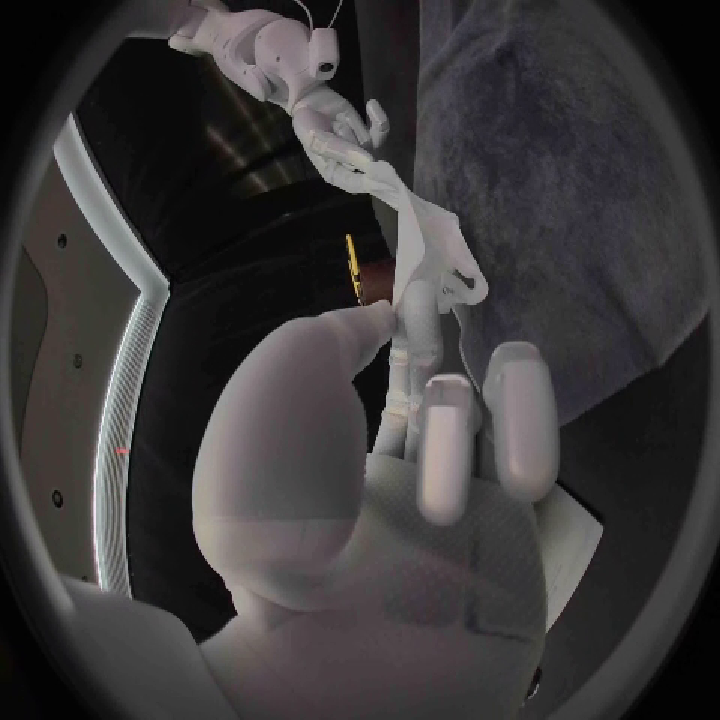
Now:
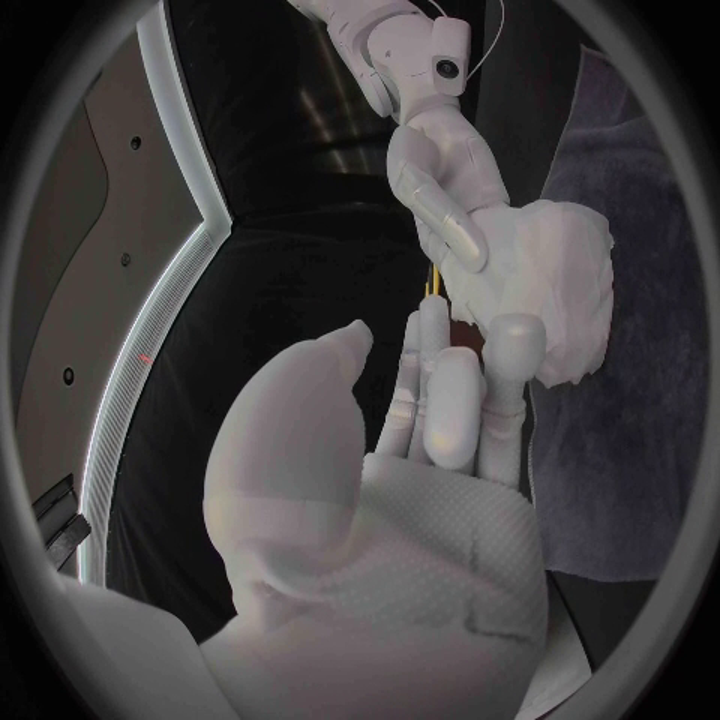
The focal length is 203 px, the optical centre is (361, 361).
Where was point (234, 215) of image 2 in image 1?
[169, 274]
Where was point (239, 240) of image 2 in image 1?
[179, 297]
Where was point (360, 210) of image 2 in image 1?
[285, 223]
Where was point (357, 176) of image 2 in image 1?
[279, 189]
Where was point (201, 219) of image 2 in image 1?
[138, 291]
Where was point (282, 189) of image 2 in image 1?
[208, 232]
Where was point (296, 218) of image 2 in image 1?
[227, 254]
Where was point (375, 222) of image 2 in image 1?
[301, 228]
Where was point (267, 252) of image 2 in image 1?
[208, 297]
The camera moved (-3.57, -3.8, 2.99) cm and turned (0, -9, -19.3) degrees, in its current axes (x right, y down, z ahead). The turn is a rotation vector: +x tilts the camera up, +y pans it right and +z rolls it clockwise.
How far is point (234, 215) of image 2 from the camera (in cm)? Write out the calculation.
Same point in image 1: (169, 274)
Lens distortion: too large to triangulate
Estimated depth ≈ 122.1 cm
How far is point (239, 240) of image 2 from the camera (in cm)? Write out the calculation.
Same point in image 1: (179, 297)
Lens distortion: too large to triangulate
Estimated depth ≈ 114.2 cm
